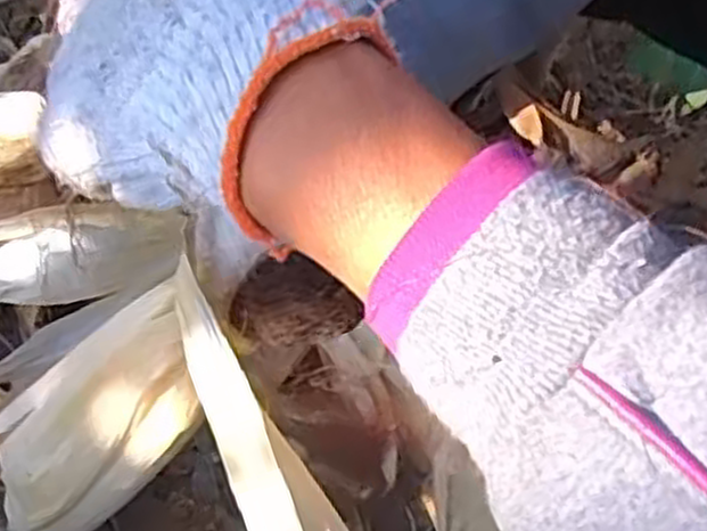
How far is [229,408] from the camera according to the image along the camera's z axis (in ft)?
1.34

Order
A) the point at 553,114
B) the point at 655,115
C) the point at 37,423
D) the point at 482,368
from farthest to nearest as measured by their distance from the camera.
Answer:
the point at 655,115 > the point at 553,114 > the point at 37,423 > the point at 482,368

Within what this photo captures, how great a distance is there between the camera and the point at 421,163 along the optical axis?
20.9 centimetres

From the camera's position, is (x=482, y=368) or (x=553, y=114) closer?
(x=482, y=368)

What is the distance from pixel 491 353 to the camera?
0.643 feet

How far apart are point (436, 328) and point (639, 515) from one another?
55mm

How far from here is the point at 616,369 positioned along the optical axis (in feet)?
0.60

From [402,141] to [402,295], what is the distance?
0.04m

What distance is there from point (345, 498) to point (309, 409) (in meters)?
0.07

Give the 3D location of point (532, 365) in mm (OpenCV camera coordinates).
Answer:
(35, 20, 188)

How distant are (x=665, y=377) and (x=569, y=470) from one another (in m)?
0.03

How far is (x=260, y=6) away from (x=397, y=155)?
60 millimetres

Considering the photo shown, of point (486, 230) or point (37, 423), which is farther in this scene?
point (37, 423)

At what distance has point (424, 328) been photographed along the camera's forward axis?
20.2cm

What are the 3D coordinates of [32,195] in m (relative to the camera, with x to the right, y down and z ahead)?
(-0.256, -0.056, 0.693)

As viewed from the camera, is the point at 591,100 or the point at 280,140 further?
the point at 591,100

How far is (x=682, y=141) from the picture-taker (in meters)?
0.90

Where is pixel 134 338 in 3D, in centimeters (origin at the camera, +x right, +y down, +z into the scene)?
(-11.7, 3.9, 46.8)

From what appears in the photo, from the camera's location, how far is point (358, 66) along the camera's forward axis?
0.736ft

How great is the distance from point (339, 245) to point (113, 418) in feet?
0.99

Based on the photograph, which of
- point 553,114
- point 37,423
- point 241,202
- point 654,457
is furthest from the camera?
point 553,114

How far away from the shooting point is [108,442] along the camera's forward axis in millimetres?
482

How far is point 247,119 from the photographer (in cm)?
21.8
